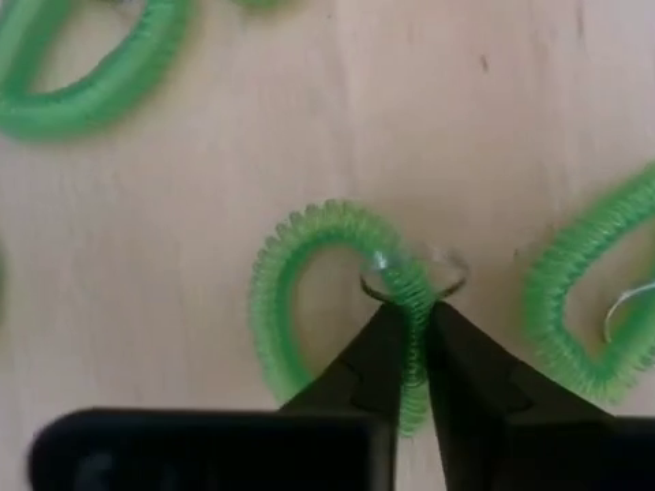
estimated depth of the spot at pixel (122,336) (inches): 4.9
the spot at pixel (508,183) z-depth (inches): 4.4
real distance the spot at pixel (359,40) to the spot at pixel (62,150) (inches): 3.3
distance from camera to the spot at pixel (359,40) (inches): 4.5
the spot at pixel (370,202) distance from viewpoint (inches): 4.5
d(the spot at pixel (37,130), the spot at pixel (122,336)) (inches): 2.3
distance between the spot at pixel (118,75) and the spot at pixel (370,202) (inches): 2.8
